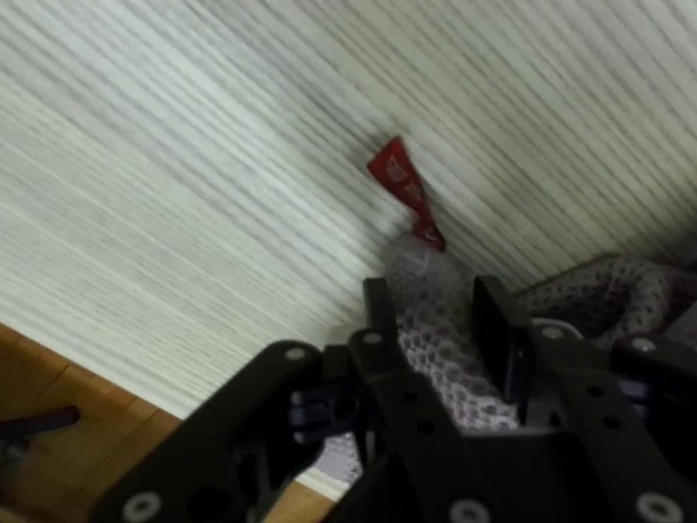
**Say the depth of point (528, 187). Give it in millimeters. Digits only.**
180

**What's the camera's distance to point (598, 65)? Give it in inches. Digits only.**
6.2

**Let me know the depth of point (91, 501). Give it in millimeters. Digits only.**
1437

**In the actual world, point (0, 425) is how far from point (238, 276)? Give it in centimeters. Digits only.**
123.8

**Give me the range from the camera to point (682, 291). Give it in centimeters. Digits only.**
17.3

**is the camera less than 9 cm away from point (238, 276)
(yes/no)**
No

